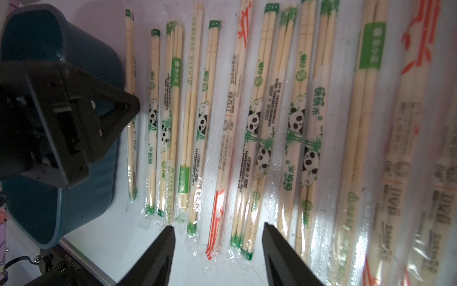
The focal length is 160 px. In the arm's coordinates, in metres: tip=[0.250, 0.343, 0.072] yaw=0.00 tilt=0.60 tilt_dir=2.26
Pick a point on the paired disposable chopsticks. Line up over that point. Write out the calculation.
Paired disposable chopsticks: pixel (255, 118)
Where the gripper would land: (247, 201)
Error right in the picture ≈ 0.007 m
Error up in the picture ≈ 0.070 m
Picture right, in the arm's axes = (cos(yaw), sin(yaw)) = (cos(0.00), sin(0.00)) = (1.000, 0.000)
Picture up, in the arm's axes = (-sin(yaw), cos(yaw)) = (0.000, 1.000)
Move = error right × picture right + error up × picture up = 0.007 × (1.000, 0.000) + 0.070 × (0.000, 1.000) = (0.007, 0.070) m
Target = tip + move = (0.250, 0.343) + (0.007, 0.070) = (0.257, 0.413) m
Length of the move = √(0.007² + 0.070²) = 0.070 m
Lined up to begin with (within 0.02 m)? 0.070 ≥ 0.02, so no
